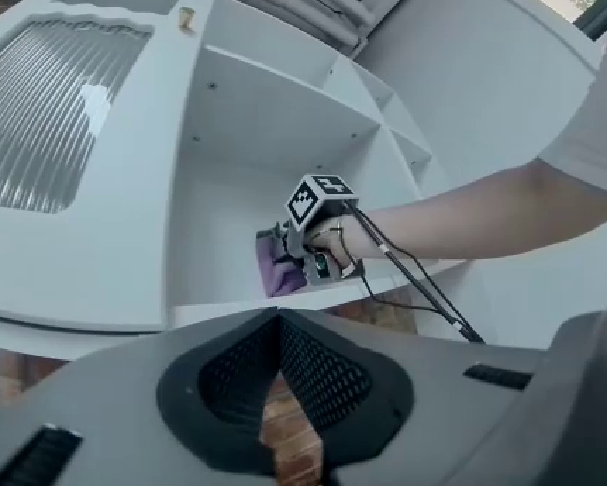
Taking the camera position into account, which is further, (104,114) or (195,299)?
(195,299)

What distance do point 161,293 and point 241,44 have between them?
24.83 inches

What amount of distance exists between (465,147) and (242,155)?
3.067 ft

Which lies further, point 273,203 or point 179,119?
point 273,203

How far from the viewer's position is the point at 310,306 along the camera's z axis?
0.17 meters

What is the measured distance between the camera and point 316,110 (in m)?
0.35

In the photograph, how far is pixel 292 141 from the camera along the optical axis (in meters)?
0.42

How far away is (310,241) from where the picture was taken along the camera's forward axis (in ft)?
1.04

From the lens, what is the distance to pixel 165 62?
0.13 metres

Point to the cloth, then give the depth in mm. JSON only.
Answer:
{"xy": [280, 266], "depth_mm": 397}

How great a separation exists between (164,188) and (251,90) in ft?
0.87

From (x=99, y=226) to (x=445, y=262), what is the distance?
0.47 metres

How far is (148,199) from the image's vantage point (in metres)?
0.11

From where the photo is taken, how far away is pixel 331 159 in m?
0.52

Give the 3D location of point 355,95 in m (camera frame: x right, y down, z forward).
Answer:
(0.150, -0.388, 0.477)

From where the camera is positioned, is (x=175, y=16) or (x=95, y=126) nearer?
(x=95, y=126)

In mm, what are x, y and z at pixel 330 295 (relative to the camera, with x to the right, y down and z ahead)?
(23, 46, 189)

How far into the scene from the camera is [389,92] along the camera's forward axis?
0.66m
